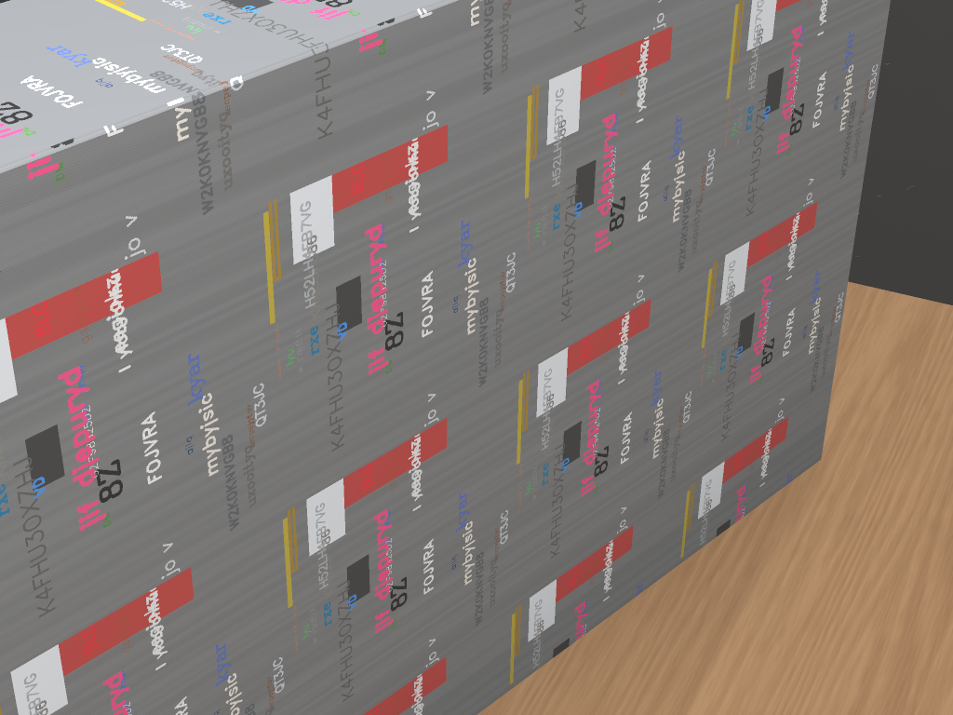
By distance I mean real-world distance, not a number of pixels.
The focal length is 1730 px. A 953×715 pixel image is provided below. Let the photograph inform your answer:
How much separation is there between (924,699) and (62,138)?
269mm

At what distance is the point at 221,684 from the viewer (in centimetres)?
34.5

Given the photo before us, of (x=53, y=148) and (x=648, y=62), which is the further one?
(x=648, y=62)

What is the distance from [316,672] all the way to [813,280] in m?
0.18

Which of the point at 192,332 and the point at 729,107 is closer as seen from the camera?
the point at 192,332

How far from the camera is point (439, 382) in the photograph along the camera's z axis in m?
0.36

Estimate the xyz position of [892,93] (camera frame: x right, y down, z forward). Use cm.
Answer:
(19.8, -12.5, 82.1)

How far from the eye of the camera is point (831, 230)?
0.46 metres

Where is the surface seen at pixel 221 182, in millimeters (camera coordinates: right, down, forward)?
(-43, -30, 291)

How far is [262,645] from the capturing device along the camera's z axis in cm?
35.0

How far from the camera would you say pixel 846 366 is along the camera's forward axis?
0.56 m

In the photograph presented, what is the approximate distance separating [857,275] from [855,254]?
0.01 m

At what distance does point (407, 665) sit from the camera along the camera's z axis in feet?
1.29

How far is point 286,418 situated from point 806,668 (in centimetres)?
17.8

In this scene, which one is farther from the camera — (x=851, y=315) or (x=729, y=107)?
(x=851, y=315)

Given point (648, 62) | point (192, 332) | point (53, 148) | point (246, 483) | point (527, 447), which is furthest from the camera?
point (527, 447)

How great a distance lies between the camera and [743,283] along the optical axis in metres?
0.44

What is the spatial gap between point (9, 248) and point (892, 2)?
2.015 feet

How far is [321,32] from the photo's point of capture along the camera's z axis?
0.30 m

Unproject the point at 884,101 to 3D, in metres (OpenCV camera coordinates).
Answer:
(0.195, -0.122, 0.825)

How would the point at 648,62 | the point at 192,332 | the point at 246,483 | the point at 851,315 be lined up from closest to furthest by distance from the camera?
1. the point at 192,332
2. the point at 246,483
3. the point at 648,62
4. the point at 851,315

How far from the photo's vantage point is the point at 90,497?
0.30m

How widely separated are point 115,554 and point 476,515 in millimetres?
103
